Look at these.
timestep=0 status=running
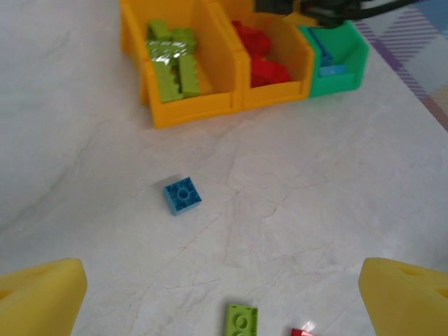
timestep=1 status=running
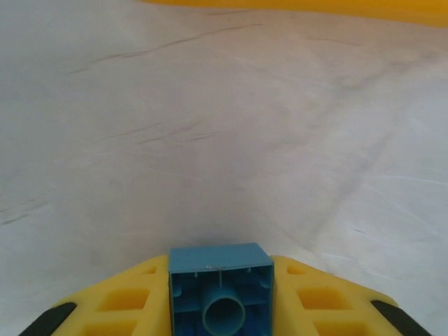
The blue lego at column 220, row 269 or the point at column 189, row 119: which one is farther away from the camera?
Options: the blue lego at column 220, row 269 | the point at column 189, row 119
the point at column 189, row 119
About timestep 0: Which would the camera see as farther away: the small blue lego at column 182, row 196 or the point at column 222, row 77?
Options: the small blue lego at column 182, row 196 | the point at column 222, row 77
the point at column 222, row 77
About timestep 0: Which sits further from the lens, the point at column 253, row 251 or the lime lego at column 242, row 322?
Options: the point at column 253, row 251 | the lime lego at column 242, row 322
the point at column 253, row 251
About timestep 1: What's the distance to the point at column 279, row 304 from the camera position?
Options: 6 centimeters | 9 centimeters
6 centimeters
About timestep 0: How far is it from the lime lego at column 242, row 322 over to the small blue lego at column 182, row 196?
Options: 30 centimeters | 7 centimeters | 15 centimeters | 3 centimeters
15 centimeters
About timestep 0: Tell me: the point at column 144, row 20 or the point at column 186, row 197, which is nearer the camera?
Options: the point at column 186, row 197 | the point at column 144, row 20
the point at column 186, row 197
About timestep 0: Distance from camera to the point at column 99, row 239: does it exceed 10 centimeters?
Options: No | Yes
Yes
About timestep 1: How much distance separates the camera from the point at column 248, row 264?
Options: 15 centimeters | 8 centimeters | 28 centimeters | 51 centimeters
8 centimeters
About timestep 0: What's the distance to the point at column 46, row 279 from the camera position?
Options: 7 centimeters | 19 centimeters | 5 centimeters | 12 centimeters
7 centimeters
